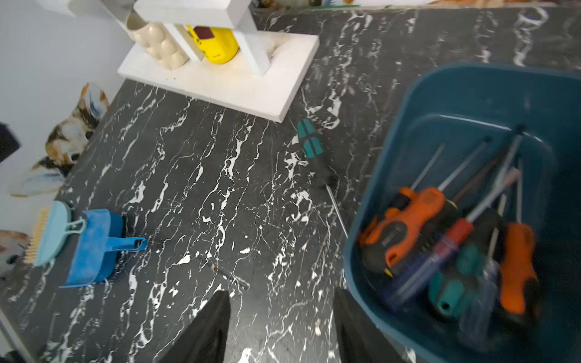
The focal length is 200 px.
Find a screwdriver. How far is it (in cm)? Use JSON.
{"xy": [519, 286], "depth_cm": 16.7}
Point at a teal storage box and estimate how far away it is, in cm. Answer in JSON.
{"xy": [467, 102], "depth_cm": 22.7}
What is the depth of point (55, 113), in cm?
48.1
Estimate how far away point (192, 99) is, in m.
0.40
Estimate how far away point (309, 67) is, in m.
0.34
